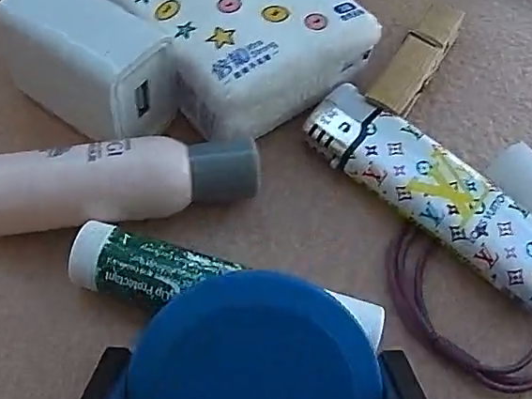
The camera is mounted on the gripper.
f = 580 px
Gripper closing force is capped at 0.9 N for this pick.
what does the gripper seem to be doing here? handling a round blue object
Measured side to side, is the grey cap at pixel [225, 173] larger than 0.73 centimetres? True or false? True.
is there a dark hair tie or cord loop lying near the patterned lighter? yes
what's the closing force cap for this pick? 0.9 N
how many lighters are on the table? one
